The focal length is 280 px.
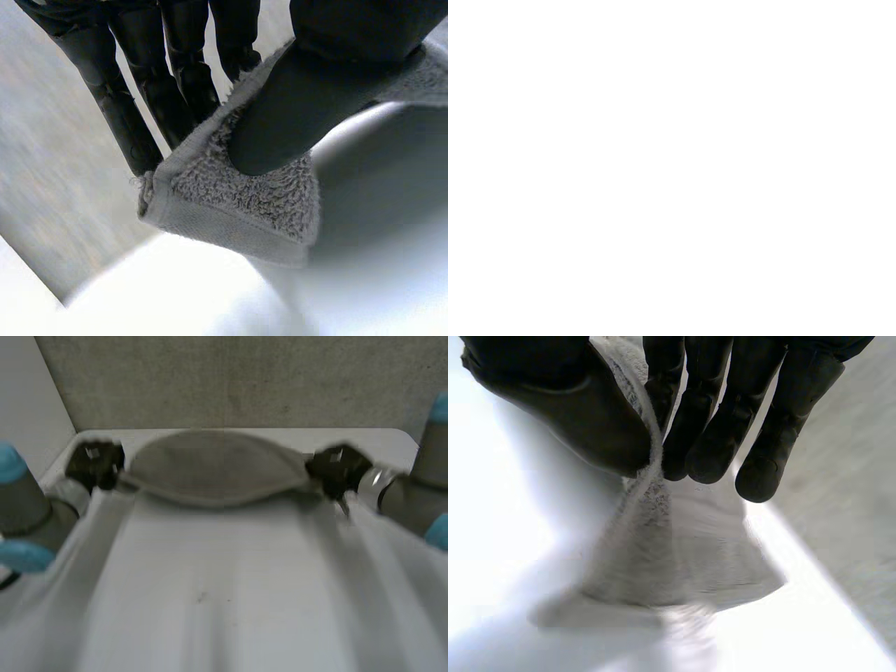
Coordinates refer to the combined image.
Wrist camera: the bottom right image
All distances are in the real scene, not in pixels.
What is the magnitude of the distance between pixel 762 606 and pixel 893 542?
10.90 inches

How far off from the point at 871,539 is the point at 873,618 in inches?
5.93

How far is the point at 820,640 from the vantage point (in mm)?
434

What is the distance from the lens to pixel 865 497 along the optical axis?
0.49 meters

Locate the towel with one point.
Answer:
(679, 560)

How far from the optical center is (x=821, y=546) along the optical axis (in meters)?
0.55

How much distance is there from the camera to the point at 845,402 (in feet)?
1.63

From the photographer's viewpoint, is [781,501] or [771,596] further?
[781,501]

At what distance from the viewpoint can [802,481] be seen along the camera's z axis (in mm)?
557

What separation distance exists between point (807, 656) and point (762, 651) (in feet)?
0.29

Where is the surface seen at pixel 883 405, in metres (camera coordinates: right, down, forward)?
(0.363, -0.163, 0.464)

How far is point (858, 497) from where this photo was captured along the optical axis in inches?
19.73

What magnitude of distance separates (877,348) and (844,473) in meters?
0.21

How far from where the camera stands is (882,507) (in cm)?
48.1

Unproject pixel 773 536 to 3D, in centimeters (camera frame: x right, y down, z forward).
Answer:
(20.0, 6.7, 53.3)

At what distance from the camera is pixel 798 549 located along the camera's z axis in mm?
562
